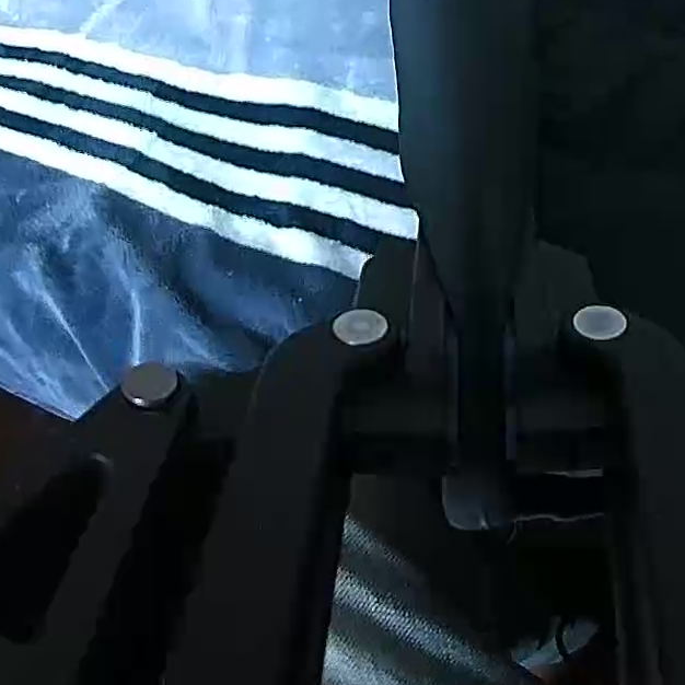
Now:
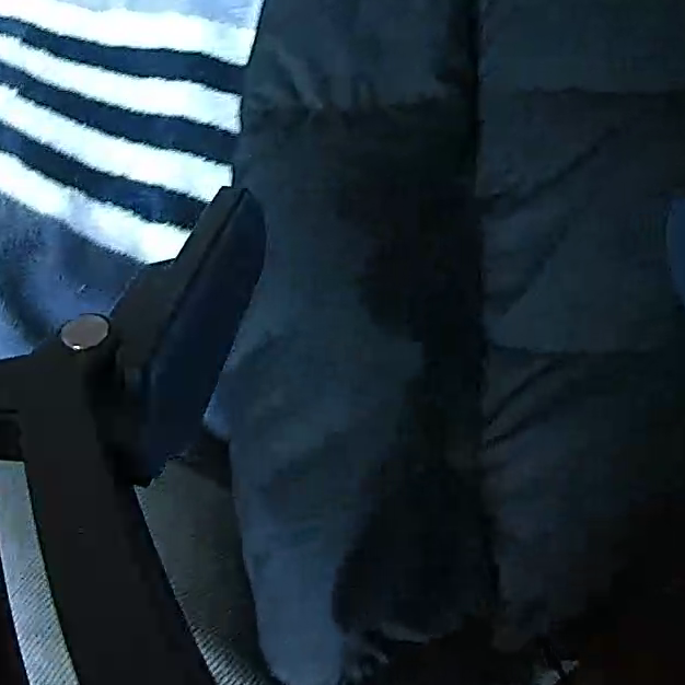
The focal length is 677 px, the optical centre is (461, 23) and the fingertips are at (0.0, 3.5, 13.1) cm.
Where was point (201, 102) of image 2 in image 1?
[316, 143]
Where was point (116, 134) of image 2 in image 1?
[247, 166]
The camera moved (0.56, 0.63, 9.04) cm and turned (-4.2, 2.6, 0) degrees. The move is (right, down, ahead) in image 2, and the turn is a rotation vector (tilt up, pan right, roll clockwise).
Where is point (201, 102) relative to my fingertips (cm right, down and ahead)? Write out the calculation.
In image 1: (316, 143)
Lens distortion: too large to triangulate
Depth by eye: about 21.2 cm
Right of the camera: about -8.6 cm
Down from the camera: about 2.6 cm
Offset = (right, down, depth) - fingertips = (-8.6, 2.6, 21.2) - (0.0, 3.5, 13.1) = (-8.6, -0.9, 8.1) cm
Between the fingers? no
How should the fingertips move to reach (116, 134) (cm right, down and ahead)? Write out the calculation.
In image 1: (247, 166)
Lens distortion: too large to triangulate
Depth by eye: about 20.8 cm
Right of the camera: about -11.8 cm
Down from the camera: about 3.8 cm
Offset = (right, down, depth) - fingertips = (-11.8, 3.8, 20.8) - (0.0, 3.5, 13.1) = (-11.8, 0.3, 7.7) cm
Between the fingers? no
